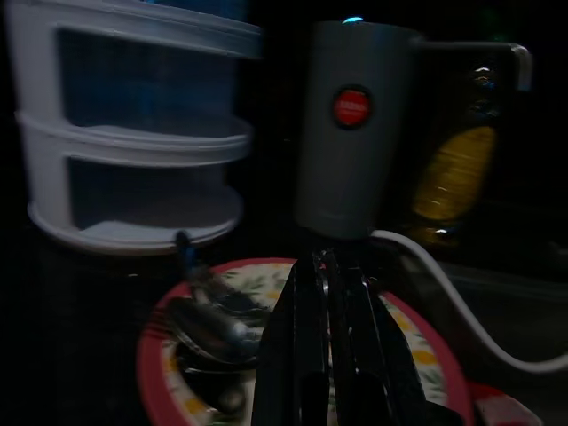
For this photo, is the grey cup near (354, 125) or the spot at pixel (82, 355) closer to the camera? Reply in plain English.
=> the spot at pixel (82, 355)
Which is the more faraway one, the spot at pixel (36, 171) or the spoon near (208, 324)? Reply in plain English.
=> The spot at pixel (36, 171).
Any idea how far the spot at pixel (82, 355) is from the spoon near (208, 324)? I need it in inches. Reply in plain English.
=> They're about 3.4 in apart.
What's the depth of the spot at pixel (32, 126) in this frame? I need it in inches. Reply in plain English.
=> Approximately 12.4 in.
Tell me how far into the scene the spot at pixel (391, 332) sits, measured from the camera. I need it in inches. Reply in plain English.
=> Maybe 2.9 in.
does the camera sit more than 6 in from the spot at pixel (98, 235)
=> Yep
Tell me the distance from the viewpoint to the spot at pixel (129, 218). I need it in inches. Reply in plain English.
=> Looks like 15.2 in.
